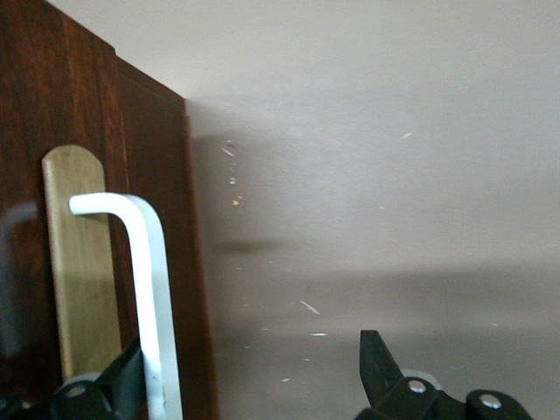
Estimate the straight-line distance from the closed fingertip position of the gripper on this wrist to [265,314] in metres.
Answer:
0.116

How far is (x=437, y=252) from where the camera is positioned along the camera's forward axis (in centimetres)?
24.9

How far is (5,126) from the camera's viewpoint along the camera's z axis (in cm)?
12.2

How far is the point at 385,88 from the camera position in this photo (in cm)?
25.4

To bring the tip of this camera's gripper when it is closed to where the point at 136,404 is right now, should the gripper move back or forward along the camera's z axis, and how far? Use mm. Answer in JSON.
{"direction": "back", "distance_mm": 38}

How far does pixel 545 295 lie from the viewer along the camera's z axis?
23.5cm

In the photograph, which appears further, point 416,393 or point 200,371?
point 200,371

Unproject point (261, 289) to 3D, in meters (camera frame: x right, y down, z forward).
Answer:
(-0.018, 0.062, 0.278)

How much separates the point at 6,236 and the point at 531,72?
31.2 cm

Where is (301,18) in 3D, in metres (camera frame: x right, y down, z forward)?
(0.015, -0.154, 0.266)

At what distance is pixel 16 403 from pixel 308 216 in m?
0.203

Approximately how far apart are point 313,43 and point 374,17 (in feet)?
0.159

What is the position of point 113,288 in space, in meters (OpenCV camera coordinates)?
(-0.077, 0.034, 0.153)

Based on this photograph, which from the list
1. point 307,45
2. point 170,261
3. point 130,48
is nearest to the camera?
point 170,261

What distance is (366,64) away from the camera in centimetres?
25.7

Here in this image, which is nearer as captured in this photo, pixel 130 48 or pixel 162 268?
pixel 162 268

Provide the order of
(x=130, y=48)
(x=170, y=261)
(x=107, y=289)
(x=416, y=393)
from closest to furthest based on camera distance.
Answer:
(x=416, y=393)
(x=107, y=289)
(x=170, y=261)
(x=130, y=48)

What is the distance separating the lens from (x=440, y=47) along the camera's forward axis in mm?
246

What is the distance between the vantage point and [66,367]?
0.129m

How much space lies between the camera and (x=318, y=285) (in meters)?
0.268

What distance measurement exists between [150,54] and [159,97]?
7.1 cm

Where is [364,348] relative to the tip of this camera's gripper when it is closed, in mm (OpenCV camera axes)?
(44, -7, -25)

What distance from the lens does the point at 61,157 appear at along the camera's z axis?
0.138m

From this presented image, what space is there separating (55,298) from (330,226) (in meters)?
0.185

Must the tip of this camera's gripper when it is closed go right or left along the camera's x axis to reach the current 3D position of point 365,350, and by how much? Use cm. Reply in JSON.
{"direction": "right", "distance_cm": 4.4}

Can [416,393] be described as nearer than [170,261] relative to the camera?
Yes

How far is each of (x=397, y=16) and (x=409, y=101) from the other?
0.214ft
